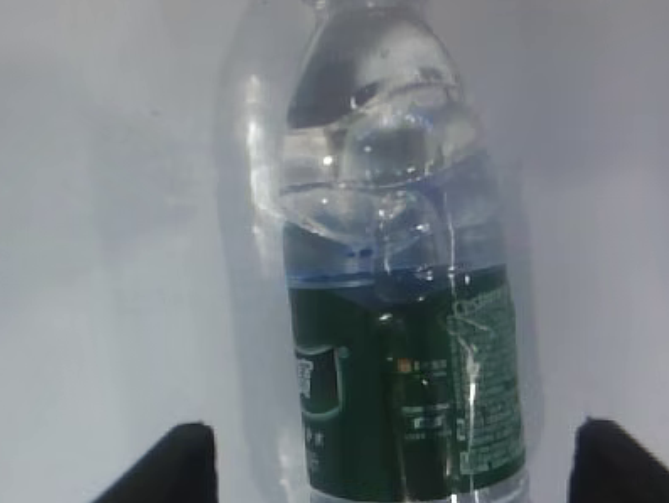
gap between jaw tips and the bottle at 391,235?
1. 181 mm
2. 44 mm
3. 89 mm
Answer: 3
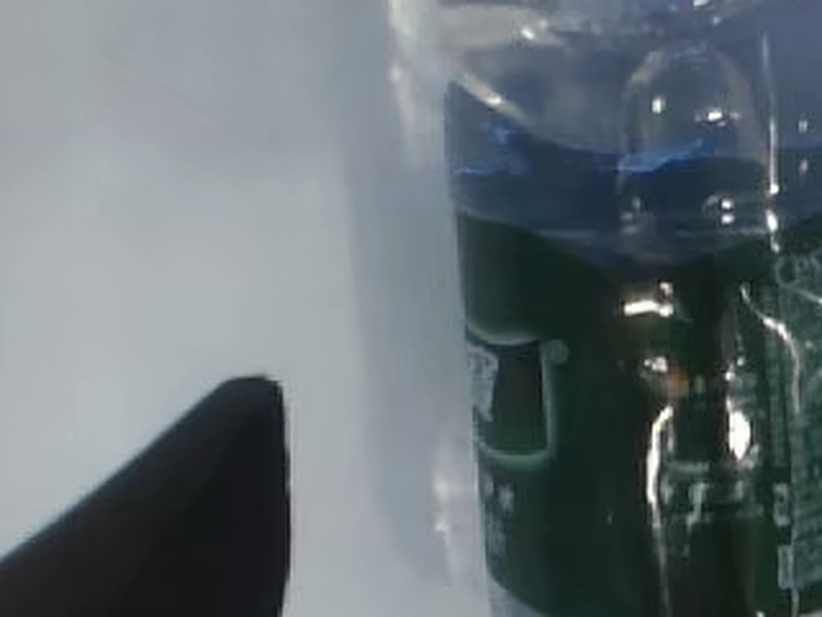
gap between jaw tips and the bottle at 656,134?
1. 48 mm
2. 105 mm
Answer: 1
